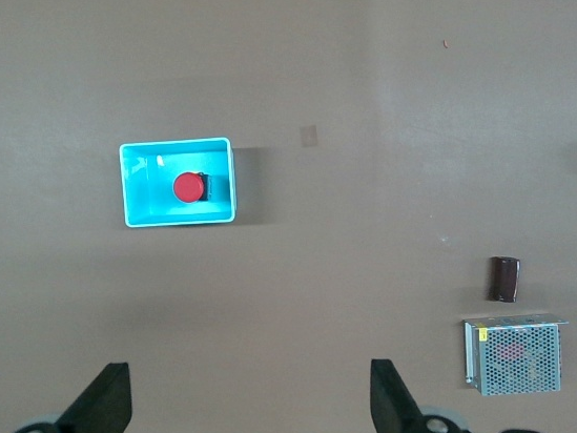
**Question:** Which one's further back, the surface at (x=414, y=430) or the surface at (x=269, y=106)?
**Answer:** surface at (x=269, y=106)

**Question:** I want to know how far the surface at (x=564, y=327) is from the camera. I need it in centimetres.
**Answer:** 60.3

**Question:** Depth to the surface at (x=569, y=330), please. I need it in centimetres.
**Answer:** 60.4

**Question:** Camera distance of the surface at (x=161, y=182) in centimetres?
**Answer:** 59.1

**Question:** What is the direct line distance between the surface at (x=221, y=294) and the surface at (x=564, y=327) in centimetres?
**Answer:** 50.8

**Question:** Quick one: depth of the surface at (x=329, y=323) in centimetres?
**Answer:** 60.6

